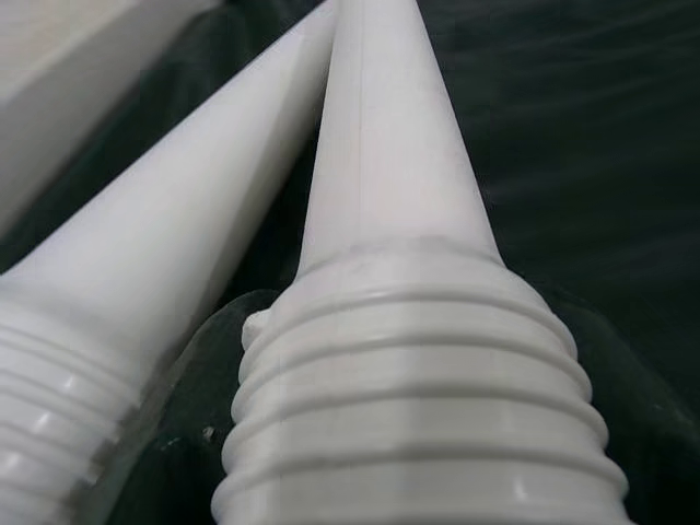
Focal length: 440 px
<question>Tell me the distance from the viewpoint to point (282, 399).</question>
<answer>Approximately 5.7 centimeters.</answer>
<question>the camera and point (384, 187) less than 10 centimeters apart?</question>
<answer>yes</answer>
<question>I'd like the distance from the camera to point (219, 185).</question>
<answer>It's 10.4 centimeters away.</answer>
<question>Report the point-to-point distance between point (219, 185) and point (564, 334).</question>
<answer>It comes to 7.9 centimeters.</answer>
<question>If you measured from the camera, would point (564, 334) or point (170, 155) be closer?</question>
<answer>That's point (564, 334).</answer>
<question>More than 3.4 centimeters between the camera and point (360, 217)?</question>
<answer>yes</answer>
